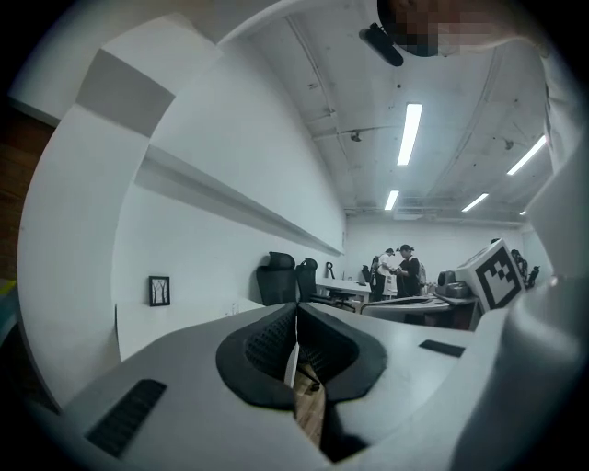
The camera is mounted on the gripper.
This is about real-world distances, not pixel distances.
Measure the straight-line distance from the spot at (321, 201) to the spot at (287, 202). 3.9 feet.
At what distance from the camera does the spot at (174, 226) appear? 2.0 feet.
What's the range from the camera to the spot at (321, 201)? 7.8 feet.
Report the depth value at the spot at (326, 143). 7.1 feet.
